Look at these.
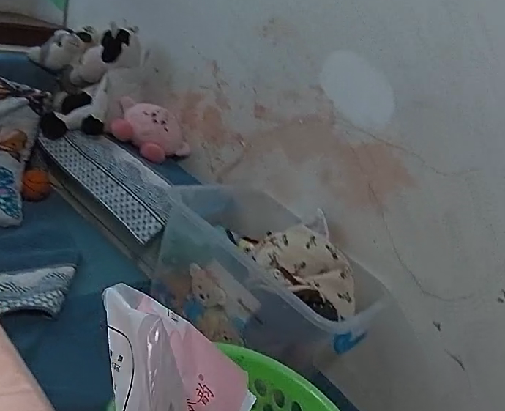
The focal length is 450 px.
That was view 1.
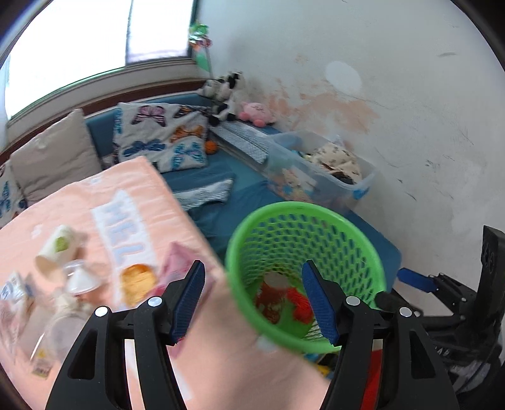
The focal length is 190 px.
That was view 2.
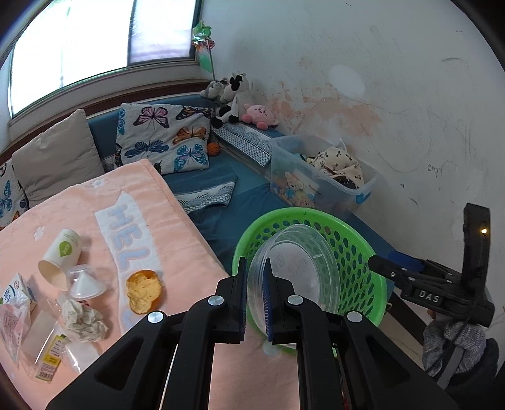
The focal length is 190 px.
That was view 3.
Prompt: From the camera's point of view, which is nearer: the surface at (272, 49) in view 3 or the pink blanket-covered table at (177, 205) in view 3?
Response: The pink blanket-covered table at (177, 205) in view 3.

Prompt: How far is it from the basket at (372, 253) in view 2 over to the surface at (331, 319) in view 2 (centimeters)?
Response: 30.4cm.

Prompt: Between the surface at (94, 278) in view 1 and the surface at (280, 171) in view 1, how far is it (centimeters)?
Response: 50.4cm.

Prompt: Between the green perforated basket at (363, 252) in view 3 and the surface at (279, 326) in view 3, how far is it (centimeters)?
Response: 33.5cm.

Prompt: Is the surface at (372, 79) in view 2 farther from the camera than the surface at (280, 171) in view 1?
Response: No.

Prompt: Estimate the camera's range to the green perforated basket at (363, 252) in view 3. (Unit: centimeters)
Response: 32.9cm.

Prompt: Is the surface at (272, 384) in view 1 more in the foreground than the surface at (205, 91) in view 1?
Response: Yes.

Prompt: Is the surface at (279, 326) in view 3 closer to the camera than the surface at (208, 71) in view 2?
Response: Yes.

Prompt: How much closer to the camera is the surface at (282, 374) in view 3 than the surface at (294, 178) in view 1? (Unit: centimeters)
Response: 90.7cm.

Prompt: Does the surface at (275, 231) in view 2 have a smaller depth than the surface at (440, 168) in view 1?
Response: Yes.

